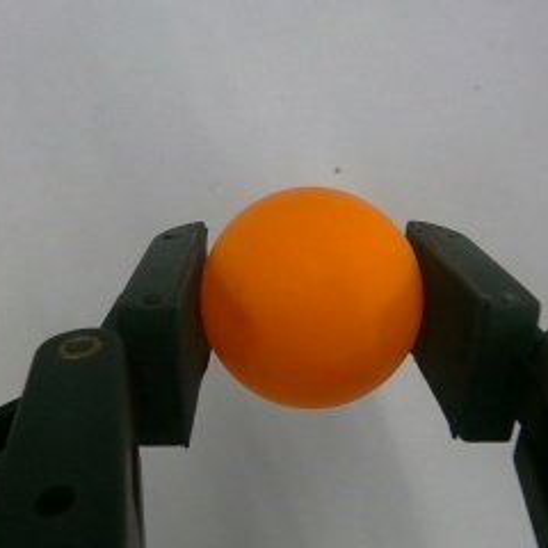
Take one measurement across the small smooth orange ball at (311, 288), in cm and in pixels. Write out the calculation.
True size: about 4.3 cm
Edge pixels: (311, 188), (311, 407)
Apparent size = 407 - 188 = 219 px
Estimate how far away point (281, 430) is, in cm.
17.8
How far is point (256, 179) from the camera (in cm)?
18.4
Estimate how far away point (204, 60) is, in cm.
18.8
